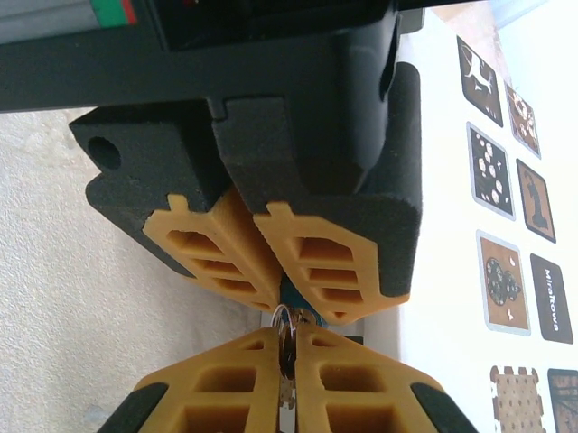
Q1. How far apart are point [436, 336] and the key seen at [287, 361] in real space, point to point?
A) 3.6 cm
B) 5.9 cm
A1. B)

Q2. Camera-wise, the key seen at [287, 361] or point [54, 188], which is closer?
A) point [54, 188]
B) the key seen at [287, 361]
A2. B)

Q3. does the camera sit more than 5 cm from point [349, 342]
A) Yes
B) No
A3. A)

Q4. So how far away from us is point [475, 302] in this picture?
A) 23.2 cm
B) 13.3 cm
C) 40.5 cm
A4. B)

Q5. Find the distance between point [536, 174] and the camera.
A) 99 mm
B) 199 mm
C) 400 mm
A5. B)

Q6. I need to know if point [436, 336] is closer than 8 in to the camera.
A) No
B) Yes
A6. B)

